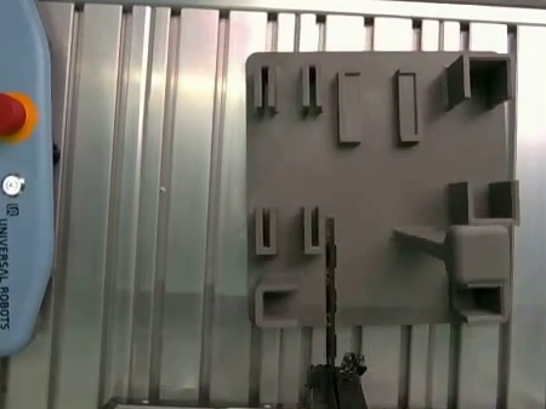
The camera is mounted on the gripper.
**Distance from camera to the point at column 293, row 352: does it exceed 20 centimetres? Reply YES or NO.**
YES

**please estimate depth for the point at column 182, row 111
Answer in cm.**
Approximately 38.8 centimetres.

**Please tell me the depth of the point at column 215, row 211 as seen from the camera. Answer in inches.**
Estimated at 15.2 inches.

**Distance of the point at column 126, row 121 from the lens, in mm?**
It's about 390 millimetres away.

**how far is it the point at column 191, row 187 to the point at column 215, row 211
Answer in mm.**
~27 millimetres

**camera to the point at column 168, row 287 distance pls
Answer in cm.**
38.9 centimetres.

